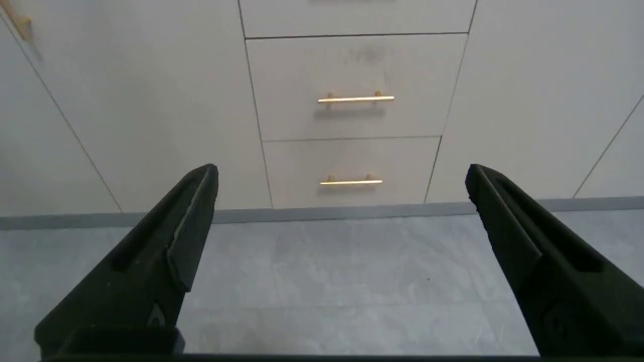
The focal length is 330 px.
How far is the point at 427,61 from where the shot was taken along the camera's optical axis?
23.25 inches

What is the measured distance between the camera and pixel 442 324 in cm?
70.8

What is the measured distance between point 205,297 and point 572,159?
2.972 feet

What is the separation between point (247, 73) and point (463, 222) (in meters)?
0.674

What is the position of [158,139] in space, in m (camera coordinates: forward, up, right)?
(0.693, 0.089, -0.342)

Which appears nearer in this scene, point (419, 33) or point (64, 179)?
point (419, 33)

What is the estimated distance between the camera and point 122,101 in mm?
634

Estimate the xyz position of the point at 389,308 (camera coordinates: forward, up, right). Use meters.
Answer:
(0.734, -0.283, 0.155)

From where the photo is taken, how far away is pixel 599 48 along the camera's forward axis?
1.910 feet

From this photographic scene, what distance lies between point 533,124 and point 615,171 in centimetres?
29.1

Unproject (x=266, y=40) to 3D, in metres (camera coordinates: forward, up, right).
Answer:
(0.561, 0.241, -0.093)

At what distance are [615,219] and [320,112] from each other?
894 mm

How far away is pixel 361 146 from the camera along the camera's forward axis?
703mm

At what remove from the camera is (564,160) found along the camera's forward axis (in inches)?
29.41

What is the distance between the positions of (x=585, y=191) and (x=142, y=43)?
103.1 centimetres

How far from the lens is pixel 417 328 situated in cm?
70.4

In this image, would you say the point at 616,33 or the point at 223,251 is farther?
the point at 223,251

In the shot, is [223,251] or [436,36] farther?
[223,251]

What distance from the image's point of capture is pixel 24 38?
1.822 feet

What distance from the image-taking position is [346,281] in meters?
0.783

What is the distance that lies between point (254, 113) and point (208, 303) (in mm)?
453
